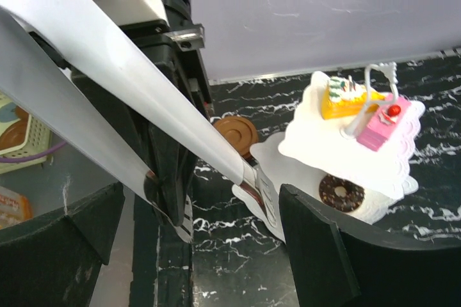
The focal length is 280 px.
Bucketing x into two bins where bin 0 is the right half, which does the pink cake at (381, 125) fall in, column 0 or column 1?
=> column 0
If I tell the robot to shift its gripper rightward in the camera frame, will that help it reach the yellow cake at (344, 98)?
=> yes
